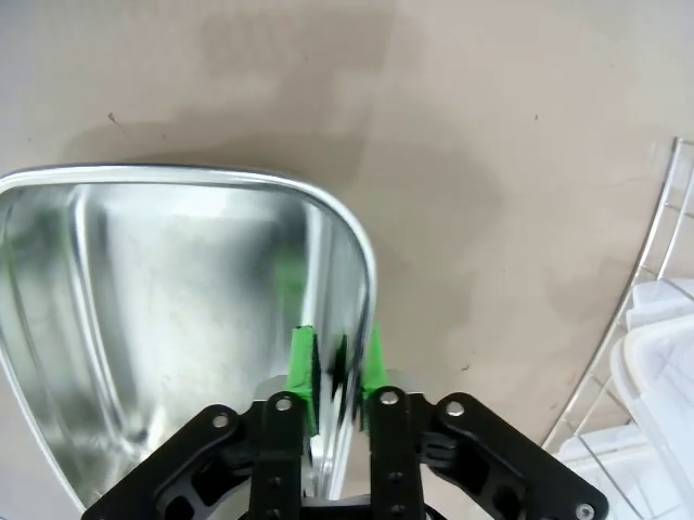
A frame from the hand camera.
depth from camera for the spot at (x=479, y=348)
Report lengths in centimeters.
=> Approx. 18.3cm.
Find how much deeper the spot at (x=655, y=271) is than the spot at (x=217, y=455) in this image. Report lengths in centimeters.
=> Approx. 9.9cm.
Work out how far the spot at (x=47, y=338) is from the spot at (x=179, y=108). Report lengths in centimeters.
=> Approx. 12.9cm.
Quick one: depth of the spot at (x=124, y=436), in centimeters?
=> Approx. 18.3cm.
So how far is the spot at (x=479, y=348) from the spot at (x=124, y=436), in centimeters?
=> Approx. 20.0cm.
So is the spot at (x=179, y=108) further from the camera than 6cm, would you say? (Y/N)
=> Y.
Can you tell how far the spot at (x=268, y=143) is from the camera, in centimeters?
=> Approx. 13.8cm.
